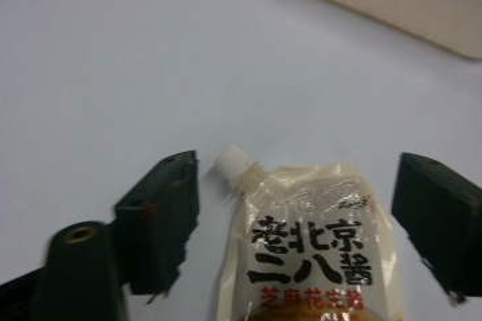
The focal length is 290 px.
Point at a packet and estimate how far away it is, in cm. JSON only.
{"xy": [310, 266], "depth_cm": 14.0}
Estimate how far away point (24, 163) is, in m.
0.176
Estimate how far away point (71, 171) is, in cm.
17.5
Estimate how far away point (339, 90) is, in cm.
21.8
